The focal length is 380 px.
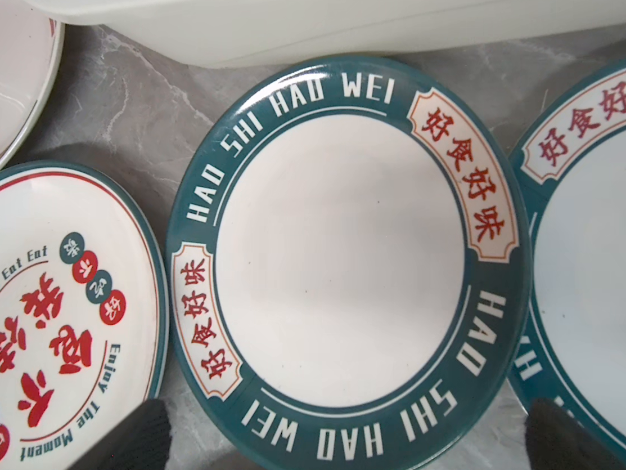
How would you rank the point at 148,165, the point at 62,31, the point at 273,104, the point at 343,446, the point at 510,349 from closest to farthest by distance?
the point at 510,349
the point at 343,446
the point at 273,104
the point at 148,165
the point at 62,31

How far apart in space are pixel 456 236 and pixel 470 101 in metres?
0.069

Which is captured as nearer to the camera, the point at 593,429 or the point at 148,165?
the point at 593,429

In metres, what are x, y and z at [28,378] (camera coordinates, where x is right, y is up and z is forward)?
(-0.174, -0.081, 0.259)

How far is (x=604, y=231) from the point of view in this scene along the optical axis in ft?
0.509

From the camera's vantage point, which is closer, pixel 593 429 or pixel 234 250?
pixel 593 429

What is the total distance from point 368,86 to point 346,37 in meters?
0.024

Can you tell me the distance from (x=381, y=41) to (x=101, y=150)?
0.651ft

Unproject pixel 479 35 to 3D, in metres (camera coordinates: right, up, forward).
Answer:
(0.076, 0.085, 0.160)

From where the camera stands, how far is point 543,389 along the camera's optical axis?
0.148 meters

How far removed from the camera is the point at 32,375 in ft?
0.849

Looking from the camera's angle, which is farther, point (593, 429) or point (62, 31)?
point (62, 31)

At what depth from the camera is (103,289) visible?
0.248 metres

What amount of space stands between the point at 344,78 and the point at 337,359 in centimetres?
12.9

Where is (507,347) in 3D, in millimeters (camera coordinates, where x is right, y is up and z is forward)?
(75, -40, 142)

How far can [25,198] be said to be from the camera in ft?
0.878

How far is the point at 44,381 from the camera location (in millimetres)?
254

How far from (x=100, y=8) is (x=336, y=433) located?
18.7cm

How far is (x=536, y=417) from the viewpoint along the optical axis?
89 millimetres

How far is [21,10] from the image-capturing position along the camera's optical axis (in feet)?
1.011

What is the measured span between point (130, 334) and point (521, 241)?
8.51 inches

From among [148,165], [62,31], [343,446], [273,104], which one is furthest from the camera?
[62,31]

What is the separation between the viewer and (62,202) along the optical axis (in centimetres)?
26.4
